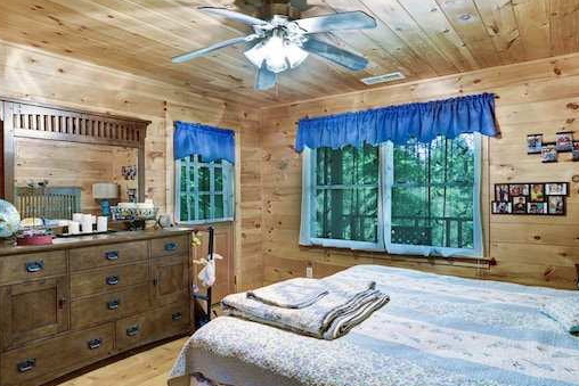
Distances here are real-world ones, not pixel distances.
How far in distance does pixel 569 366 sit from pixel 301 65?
8.70ft

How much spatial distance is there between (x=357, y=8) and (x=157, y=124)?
2259mm

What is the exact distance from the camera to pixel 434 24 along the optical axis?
2557 millimetres

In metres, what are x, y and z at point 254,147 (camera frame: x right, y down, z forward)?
(-0.43, -0.55, 4.91)

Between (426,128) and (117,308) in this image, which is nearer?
(117,308)

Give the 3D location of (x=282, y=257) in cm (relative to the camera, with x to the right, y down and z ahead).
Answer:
(-9, 78, 479)

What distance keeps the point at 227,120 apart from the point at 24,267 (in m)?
2.63

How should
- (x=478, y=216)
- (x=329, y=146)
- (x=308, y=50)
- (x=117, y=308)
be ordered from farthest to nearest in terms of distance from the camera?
(x=329, y=146)
(x=478, y=216)
(x=117, y=308)
(x=308, y=50)

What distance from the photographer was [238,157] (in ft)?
15.3

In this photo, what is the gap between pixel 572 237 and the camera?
10.4 feet

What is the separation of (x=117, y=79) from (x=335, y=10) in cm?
211

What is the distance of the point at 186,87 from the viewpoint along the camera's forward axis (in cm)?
401

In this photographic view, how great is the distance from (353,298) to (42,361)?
2061 millimetres

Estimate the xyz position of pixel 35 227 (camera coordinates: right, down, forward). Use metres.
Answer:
(-1.81, 0.24, 2.83)

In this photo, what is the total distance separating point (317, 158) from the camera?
457 cm

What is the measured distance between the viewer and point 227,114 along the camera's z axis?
15.0 ft

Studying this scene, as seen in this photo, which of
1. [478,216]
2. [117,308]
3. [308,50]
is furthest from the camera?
[478,216]

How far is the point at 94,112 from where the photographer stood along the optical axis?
328 centimetres

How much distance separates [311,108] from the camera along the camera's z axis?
14.9 feet

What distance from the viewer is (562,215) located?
126 inches

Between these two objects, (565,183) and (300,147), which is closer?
(565,183)

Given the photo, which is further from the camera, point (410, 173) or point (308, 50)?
point (410, 173)

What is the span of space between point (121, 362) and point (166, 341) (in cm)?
47
